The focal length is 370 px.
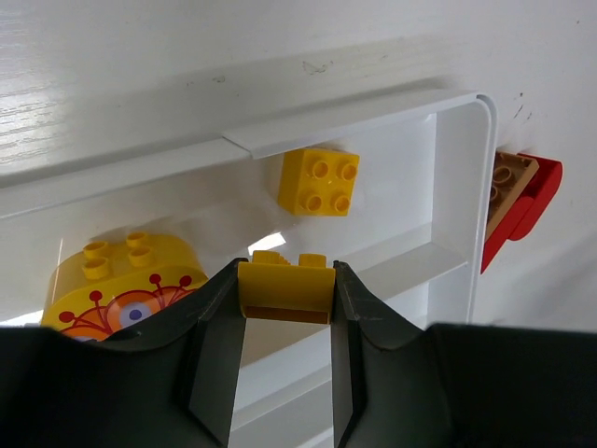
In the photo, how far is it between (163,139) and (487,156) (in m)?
0.16

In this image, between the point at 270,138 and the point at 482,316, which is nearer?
the point at 270,138

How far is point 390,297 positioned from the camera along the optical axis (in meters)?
0.21

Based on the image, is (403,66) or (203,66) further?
(403,66)

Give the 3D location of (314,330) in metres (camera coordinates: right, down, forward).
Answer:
(0.010, 0.064, 0.227)

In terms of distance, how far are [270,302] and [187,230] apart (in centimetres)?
6.3

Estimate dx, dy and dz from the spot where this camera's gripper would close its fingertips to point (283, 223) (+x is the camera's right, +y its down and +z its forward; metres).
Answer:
(-0.002, -0.019, 0.042)

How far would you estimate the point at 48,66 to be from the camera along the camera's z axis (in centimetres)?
12.6

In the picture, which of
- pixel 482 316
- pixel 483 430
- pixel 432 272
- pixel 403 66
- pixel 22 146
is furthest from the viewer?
pixel 482 316

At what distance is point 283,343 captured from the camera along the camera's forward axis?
0.22m

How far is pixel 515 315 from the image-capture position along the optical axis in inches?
14.35

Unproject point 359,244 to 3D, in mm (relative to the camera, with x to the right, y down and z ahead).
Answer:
(37, 10, 223)

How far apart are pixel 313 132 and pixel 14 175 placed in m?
0.11

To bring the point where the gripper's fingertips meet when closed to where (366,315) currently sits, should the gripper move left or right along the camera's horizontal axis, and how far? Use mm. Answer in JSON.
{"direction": "right", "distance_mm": 22}

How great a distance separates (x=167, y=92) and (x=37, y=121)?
0.05 meters

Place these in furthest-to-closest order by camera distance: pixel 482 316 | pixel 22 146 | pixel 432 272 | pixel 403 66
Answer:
pixel 482 316, pixel 432 272, pixel 403 66, pixel 22 146

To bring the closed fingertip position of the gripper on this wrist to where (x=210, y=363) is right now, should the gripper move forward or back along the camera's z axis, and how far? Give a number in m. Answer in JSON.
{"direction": "back", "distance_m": 0.056}

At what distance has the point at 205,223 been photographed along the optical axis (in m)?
0.17

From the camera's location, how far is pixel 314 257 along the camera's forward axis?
0.465ft

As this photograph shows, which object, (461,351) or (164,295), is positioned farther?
(164,295)

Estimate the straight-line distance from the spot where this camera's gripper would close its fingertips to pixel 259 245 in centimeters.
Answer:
4.4

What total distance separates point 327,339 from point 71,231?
16.3cm

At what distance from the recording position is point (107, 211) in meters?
0.15

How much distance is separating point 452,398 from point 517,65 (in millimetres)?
270

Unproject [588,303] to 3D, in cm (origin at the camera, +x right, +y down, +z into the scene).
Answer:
(35.6, 9.4, 44.5)

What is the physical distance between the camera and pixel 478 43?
0.21 metres

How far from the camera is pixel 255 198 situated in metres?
0.18
